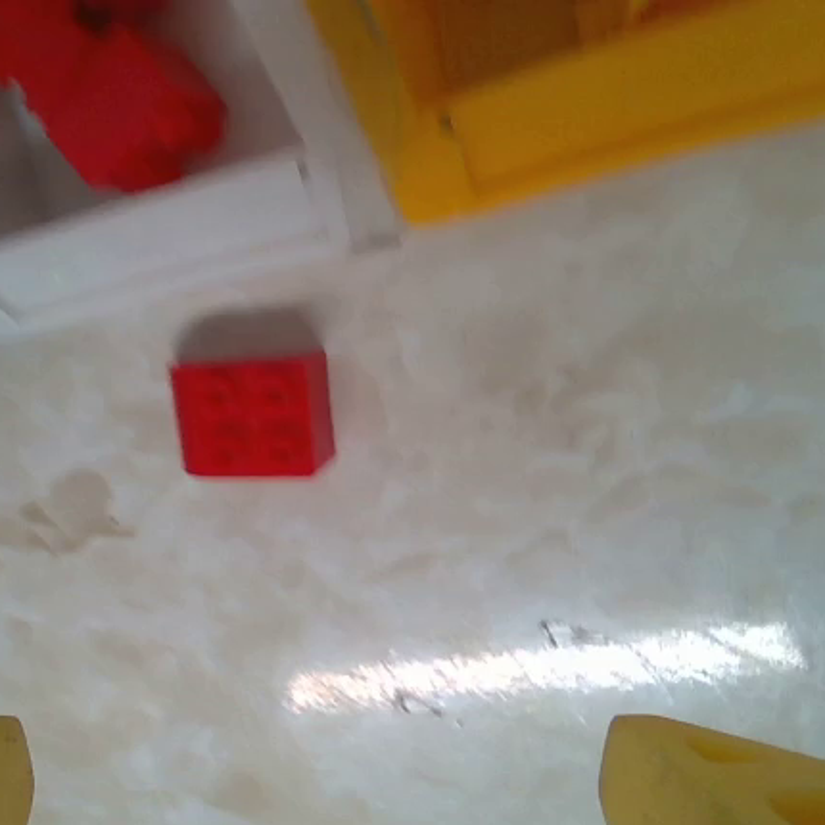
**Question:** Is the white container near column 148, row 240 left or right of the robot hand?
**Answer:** left

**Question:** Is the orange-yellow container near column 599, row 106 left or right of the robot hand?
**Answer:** right

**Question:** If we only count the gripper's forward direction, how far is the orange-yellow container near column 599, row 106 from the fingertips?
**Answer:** 8.1 centimetres

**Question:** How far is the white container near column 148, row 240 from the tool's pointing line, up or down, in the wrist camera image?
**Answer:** up by 4.4 centimetres

